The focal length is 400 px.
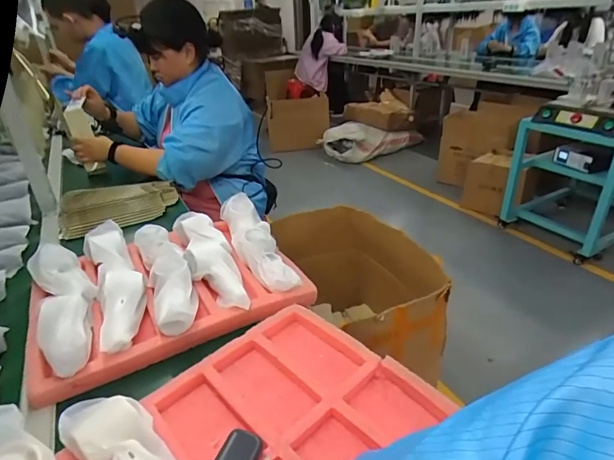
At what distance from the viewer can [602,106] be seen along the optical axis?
166.0 centimetres

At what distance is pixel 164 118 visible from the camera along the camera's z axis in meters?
1.311

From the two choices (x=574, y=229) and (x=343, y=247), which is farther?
(x=574, y=229)

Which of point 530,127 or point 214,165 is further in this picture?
point 530,127

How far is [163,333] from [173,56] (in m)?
0.869

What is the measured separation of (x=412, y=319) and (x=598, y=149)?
1300 mm

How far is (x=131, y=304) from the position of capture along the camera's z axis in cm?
59.4

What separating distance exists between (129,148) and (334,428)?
0.973m

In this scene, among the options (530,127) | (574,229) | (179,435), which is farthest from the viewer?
(574,229)

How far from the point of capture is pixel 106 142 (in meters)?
1.116

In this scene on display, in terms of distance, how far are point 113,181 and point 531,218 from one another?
199.9 centimetres

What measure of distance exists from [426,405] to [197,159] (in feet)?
2.957

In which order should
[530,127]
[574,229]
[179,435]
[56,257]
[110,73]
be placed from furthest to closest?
1. [574,229]
2. [530,127]
3. [110,73]
4. [56,257]
5. [179,435]

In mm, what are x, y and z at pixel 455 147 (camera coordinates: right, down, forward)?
(944, -522, 2511)

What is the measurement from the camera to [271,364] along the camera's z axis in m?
0.534

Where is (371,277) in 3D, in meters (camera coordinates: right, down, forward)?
(0.237, 0.176, 1.462)

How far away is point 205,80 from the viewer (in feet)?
3.876

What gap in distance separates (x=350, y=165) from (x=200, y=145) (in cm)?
190.7

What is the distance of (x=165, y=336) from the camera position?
564 millimetres

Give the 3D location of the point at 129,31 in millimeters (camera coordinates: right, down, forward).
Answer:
(-471, -526, 1048)

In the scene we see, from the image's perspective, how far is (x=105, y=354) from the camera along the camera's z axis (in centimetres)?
53.2

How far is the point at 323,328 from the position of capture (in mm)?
578

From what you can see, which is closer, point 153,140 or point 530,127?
point 153,140
